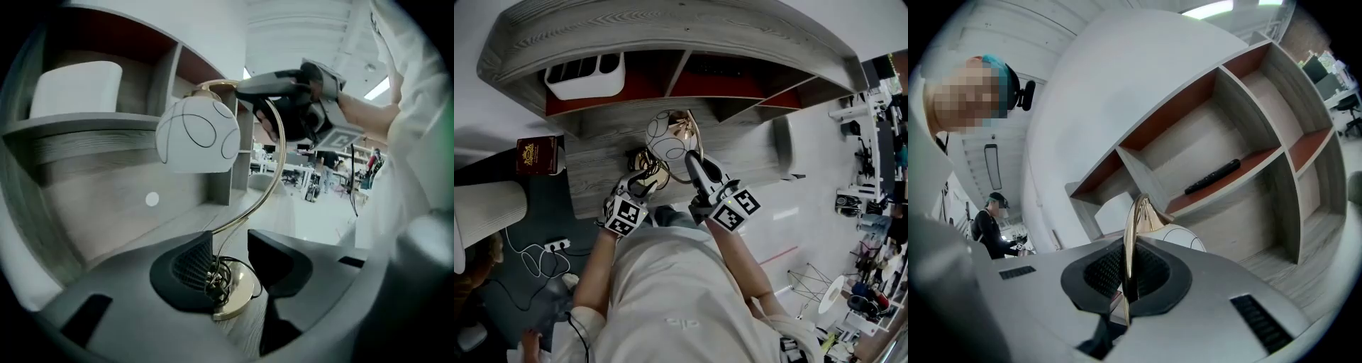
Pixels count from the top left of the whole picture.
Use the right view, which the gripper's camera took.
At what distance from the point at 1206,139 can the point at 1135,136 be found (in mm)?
212

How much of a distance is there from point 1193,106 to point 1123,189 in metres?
0.39

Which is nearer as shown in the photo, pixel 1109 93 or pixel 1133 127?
pixel 1133 127

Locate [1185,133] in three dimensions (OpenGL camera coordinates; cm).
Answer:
(15.7, 15.0, -30.0)

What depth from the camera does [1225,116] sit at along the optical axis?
231 millimetres

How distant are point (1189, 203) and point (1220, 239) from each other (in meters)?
0.23

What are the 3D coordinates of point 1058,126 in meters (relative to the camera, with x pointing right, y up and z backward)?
(-0.576, 0.415, -0.651)

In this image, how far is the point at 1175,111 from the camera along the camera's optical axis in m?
0.25

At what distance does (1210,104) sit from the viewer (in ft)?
0.80

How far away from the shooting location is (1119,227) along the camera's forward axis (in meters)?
0.33

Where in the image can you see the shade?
[1186,239]

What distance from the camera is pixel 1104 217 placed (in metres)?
0.36

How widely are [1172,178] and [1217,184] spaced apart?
151 mm

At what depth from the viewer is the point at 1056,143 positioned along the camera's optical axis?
67.8cm

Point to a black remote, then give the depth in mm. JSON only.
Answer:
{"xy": [1214, 178], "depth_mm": 224}

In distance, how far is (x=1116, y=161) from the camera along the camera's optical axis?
356 mm

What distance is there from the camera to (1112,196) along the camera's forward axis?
1.556 feet

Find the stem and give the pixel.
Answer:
(1129,241)

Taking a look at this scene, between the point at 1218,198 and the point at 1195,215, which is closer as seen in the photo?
the point at 1218,198
